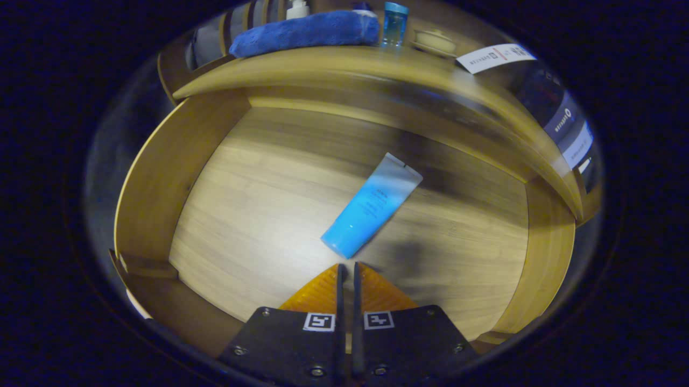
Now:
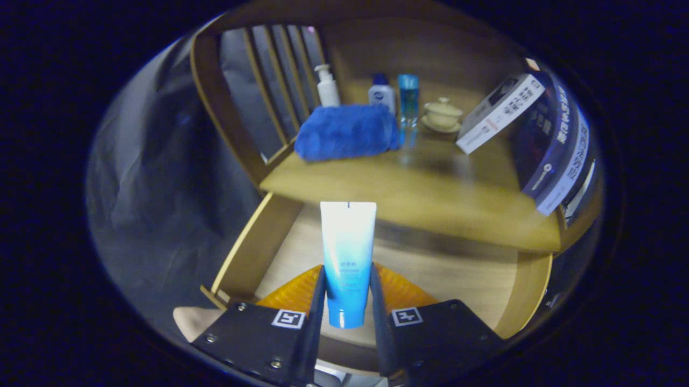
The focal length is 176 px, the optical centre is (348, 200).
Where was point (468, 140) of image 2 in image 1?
[472, 59]
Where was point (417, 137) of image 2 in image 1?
[402, 48]
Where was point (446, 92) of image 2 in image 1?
[441, 29]
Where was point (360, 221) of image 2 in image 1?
moved
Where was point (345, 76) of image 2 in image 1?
[323, 6]
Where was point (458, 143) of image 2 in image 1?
[459, 59]
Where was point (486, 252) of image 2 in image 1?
[492, 204]
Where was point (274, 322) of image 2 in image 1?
on the gripper
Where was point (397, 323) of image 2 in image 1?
on the gripper
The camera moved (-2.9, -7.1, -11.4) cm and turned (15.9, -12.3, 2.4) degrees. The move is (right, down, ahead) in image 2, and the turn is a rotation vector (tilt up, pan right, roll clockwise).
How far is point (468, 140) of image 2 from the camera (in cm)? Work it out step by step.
Same point in image 1: (472, 59)
Lens distortion: too large to triangulate
Estimated depth ≈ 23.5 cm
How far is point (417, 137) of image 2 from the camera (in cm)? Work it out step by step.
Same point in image 1: (402, 48)
Lens distortion: too large to triangulate
Estimated depth ≈ 30.7 cm
